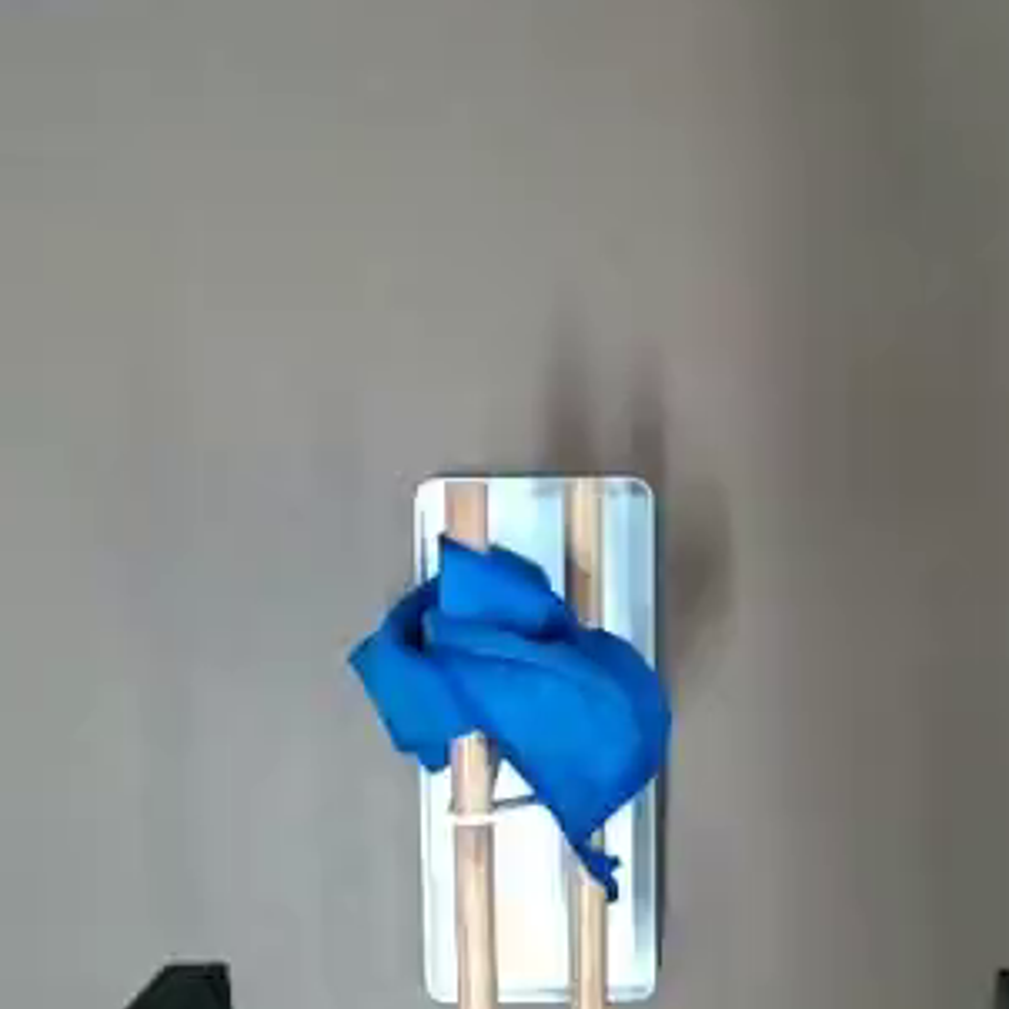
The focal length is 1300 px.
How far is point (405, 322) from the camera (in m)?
0.583
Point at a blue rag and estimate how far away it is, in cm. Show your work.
Position in the image: (512, 683)
Edge pixels: (395, 606), (645, 785)
Apparent size = sqrt((645 - 395)**2 + (785 - 606)**2) = 307 px
Actual size ~ 11.0 cm
Distance from the camera = focal length * actual size / apparent size = 1300 * 11.0 / 307 = 46.6 cm
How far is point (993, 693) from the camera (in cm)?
60.4
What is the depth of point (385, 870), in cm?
60.0
